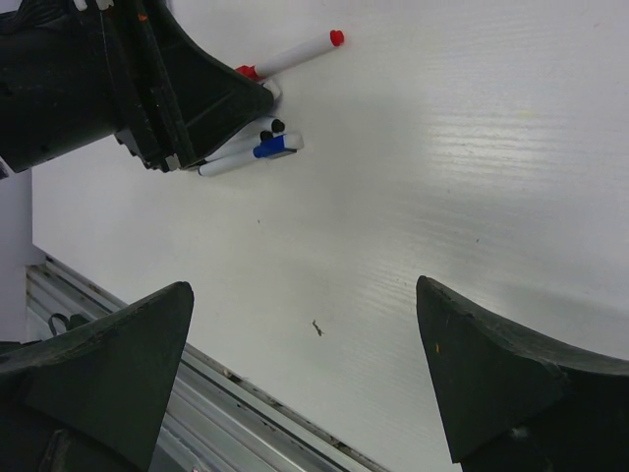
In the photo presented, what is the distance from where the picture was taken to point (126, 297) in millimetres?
436

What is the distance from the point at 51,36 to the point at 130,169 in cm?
25.2

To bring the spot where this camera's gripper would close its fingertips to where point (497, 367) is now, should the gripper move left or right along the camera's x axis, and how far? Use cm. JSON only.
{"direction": "right", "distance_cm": 4.4}

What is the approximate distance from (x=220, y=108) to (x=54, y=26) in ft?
0.287

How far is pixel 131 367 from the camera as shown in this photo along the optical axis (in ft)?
0.331

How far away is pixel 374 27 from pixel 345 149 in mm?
74

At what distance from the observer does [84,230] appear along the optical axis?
0.492m

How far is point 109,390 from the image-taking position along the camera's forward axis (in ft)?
0.298

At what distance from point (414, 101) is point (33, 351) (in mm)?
206

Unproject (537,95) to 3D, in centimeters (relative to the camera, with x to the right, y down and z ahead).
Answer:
(10.5, -6.8, 18.2)

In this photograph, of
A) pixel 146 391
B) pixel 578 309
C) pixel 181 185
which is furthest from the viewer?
pixel 181 185

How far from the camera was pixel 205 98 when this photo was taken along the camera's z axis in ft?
0.735

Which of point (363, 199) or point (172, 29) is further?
point (363, 199)

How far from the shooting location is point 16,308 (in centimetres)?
63.2

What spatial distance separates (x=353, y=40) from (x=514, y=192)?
13.4 centimetres

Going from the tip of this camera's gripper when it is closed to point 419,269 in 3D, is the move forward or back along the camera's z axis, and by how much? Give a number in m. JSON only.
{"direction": "forward", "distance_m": 0.075}

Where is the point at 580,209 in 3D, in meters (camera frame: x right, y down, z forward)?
(0.120, -0.013, 0.175)

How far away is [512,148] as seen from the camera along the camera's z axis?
0.623ft

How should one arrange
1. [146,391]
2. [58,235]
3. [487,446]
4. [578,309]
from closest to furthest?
[487,446] → [146,391] → [578,309] → [58,235]

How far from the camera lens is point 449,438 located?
0.368ft

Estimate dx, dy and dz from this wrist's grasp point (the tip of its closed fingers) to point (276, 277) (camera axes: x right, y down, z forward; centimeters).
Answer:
(-2.4, 1.0, 14.4)

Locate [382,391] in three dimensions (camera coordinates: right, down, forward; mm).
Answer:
(42, 97, 244)

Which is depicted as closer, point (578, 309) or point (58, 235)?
point (578, 309)

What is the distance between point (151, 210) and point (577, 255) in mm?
359

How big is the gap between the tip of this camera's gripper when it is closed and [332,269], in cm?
11.3

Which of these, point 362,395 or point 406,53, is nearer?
point 406,53

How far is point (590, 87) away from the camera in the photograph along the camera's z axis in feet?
0.555
